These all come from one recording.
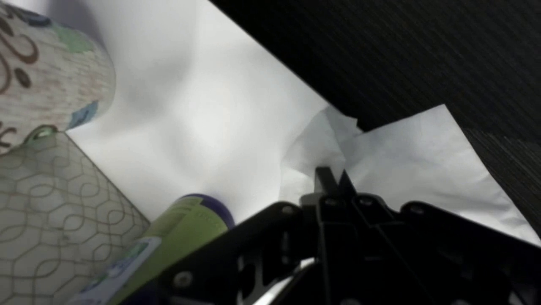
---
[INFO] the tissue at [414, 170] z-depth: 18.6 cm
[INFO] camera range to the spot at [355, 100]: 95.4 cm
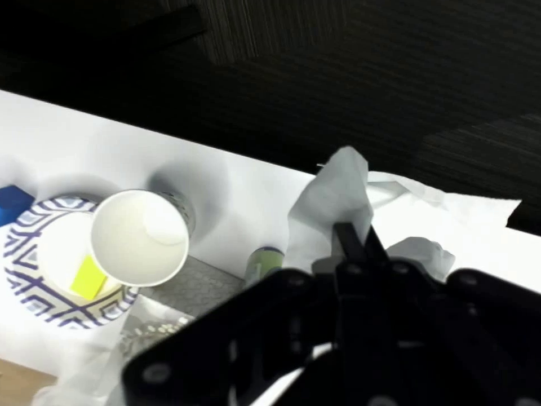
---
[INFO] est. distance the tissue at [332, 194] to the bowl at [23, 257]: 43.1 cm
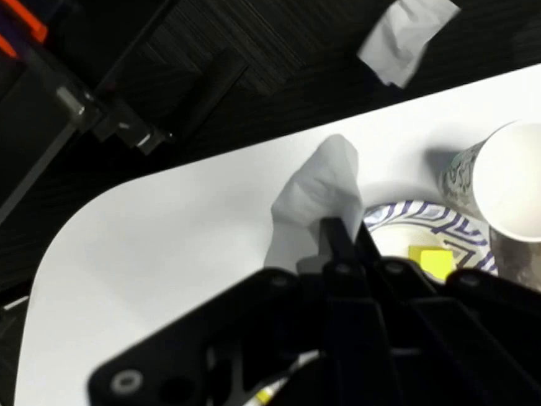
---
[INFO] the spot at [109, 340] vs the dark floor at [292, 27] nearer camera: The spot at [109, 340]
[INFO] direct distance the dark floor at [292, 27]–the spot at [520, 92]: 87.4 cm
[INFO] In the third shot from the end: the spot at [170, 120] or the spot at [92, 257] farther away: The spot at [170, 120]
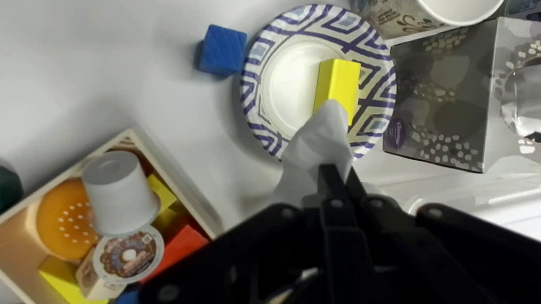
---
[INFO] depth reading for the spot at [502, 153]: 26.7 cm
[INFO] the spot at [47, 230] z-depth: 29.4 cm
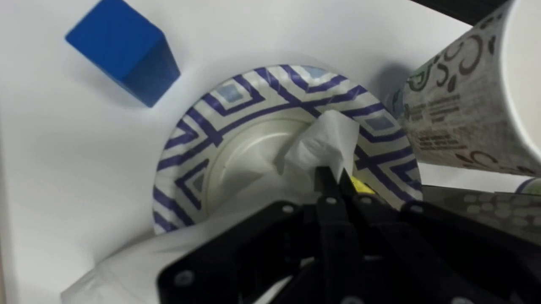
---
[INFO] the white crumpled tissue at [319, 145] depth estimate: 17.3 cm
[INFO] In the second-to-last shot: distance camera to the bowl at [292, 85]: 34.9 cm
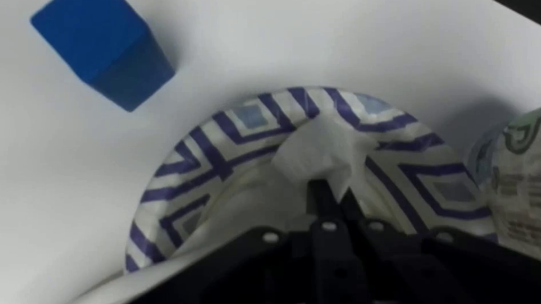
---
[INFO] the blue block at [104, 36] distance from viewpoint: 14.3 cm
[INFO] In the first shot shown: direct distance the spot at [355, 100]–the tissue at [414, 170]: 80.6 cm
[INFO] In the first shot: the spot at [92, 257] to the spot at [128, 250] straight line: 2.6 cm
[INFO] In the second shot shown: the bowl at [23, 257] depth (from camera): 47.3 cm
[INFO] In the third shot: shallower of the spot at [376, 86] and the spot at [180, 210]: The spot at [180, 210]
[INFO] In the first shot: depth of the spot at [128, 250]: 15.9 cm
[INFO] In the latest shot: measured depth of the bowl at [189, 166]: 18.6 cm
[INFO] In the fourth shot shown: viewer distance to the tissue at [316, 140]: 17.7 cm
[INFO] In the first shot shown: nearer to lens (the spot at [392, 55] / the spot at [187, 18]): The spot at [187, 18]
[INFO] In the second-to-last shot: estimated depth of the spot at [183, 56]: 20.8 cm
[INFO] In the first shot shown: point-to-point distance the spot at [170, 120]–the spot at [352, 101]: 83.3 cm
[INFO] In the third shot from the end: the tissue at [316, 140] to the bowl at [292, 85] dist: 18.3 cm
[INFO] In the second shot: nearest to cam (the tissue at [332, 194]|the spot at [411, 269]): The spot at [411, 269]
